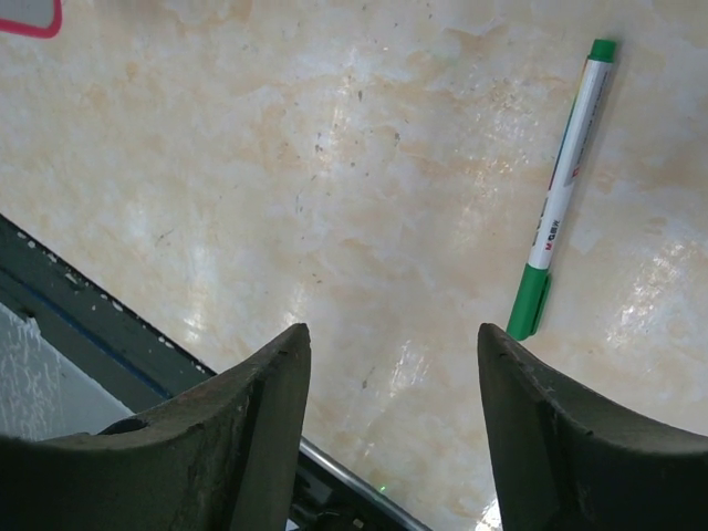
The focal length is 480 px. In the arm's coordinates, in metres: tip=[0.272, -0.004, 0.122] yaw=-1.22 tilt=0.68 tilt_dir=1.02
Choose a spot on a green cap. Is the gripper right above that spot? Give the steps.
Green cap: at (535, 279)
Where the gripper would land: (496, 241)
Error right in the image ≈ 0.023 m
Error up in the image ≈ -0.013 m
Image right, in the arm's axes = (cos(yaw), sin(yaw)) = (cos(-1.22), sin(-1.22)) = (0.344, -0.939)
Image up, in the arm's axes = (-sin(yaw), cos(yaw)) = (0.939, 0.344)
Move = error right × image right + error up × image up = 0.023 × (0.344, -0.939) + (-0.013) × (0.939, 0.344) = (-0.004, -0.026) m
Goal = tip + move = (0.272, -0.004) + (-0.004, -0.026) = (0.268, -0.030) m
Length of the move = √((-0.004)² + (-0.026)²) = 0.026 m
Lined up (within 0.02 m)? 0.026 ≥ 0.02, so no
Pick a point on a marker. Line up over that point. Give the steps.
Marker: at (584, 111)
Where the gripper would land: (496, 241)
Error right in the image ≈ 0.036 m
Error up in the image ≈ 0.064 m
Image right, in the arm's axes = (cos(yaw), sin(yaw)) = (cos(-1.22), sin(-1.22)) = (0.344, -0.939)
Image up, in the arm's axes = (-sin(yaw), cos(yaw)) = (0.939, 0.344)
Move = error right × image right + error up × image up = 0.036 × (0.344, -0.939) + 0.064 × (0.939, 0.344) = (0.072, -0.012) m
Goal = tip + move = (0.272, -0.004) + (0.072, -0.012) = (0.344, -0.016) m
Length of the move = √(0.072² + (-0.012)²) = 0.073 m
Lined up before moving (within 0.02 m)? 0.073 ≥ 0.02, so no
